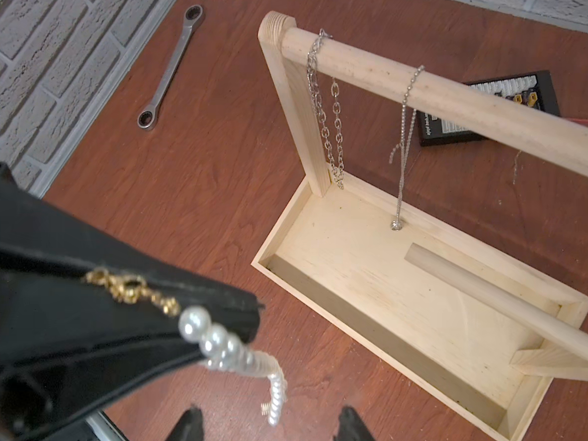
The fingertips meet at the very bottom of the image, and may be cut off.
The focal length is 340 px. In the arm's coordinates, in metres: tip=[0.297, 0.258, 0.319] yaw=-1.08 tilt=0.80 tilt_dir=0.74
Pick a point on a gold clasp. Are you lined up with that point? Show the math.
Gold clasp: pixel (130, 287)
Spot straight below the gripper: (336, 372)
Gap right in the picture: about -0.030 m
Gap up in the picture: about 0.034 m
Picture right, in the arm's axes = (cos(yaw), sin(yaw)) = (cos(-1.08), sin(-1.08)) = (0.471, -0.882)
Picture up, in the arm's axes = (-sin(yaw), cos(yaw)) = (0.882, 0.471)
Move = gap right * picture right + gap up * picture up = -0.030 * (0.471, -0.882) + 0.034 * (0.882, 0.471) = (0.016, 0.042) m
Goal = tip + move = (0.297, 0.258) + (0.016, 0.042) = (0.313, 0.300) m
Distance to move = sqrt(0.016^2 + 0.042^2) = 0.045 m
Lined up (within 0.02 m)? 0.045 >= 0.02, so no
